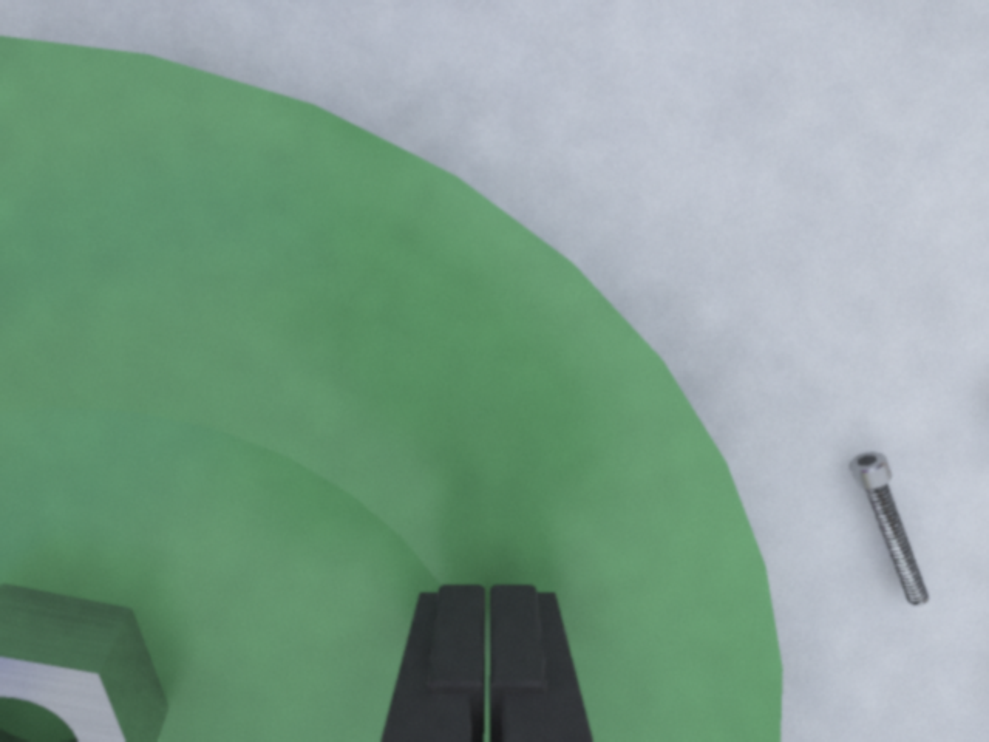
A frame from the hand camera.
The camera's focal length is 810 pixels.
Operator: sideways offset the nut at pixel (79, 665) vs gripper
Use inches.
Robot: 2.2 inches left
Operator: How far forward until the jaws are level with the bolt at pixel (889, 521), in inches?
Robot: 0.8 inches
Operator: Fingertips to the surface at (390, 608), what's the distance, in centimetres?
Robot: 1.8 centimetres
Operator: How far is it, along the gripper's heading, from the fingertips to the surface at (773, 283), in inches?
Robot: 0.9 inches
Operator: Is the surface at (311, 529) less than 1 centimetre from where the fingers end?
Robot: nope
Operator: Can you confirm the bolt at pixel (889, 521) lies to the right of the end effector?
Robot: yep
